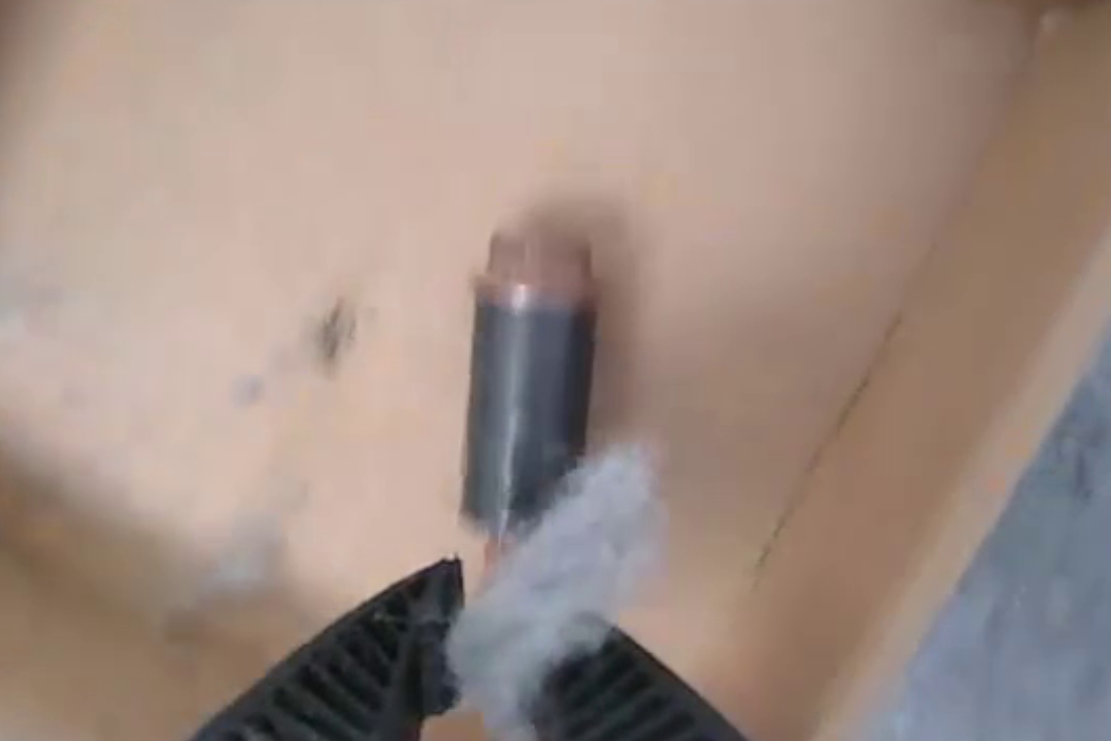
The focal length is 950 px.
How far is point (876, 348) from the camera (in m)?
0.154
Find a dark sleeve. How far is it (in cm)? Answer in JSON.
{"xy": [529, 403], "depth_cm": 14.7}
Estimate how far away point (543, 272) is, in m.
0.146
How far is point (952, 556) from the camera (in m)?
0.117
